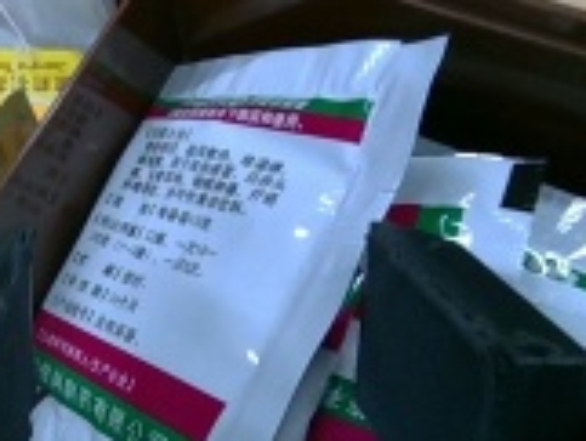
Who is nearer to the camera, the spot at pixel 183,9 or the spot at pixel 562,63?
Going with the spot at pixel 562,63.
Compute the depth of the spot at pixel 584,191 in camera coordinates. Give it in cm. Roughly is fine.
I'd say 15 centimetres.
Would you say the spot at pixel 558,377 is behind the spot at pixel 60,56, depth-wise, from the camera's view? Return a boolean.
false
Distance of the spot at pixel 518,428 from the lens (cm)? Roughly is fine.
That's 7 centimetres.
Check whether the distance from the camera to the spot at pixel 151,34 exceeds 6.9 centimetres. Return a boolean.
true
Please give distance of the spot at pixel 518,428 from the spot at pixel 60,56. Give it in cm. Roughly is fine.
About 12 centimetres apart.
